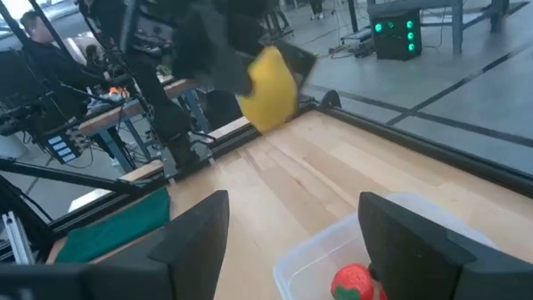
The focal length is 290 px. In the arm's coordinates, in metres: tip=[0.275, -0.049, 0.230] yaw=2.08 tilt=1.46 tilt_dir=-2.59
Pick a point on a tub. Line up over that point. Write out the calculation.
Tub: at (317, 271)
Where the gripper would land: below the image
Gap right in the image ≈ -0.026 m
Gap up in the image ≈ 0.135 m
Image right, in the arm's axes = (cos(yaw), sin(yaw)) = (cos(2.08), sin(2.08)) = (-0.487, 0.873)
Image up, in the arm's axes = (-sin(yaw), cos(yaw)) = (-0.873, -0.487)
Move = gap right × image right + gap up × image up = -0.026 × (-0.487, 0.873) + 0.135 × (-0.873, -0.487) = (-0.105, -0.088) m
Goal = tip + move = (0.275, -0.049) + (-0.105, -0.088) = (0.170, -0.137) m
Distance to move = √((-0.105)² + (-0.088)²) = 0.137 m
Lined up already (within 0.02 m)? 0.137 ≥ 0.02, so no
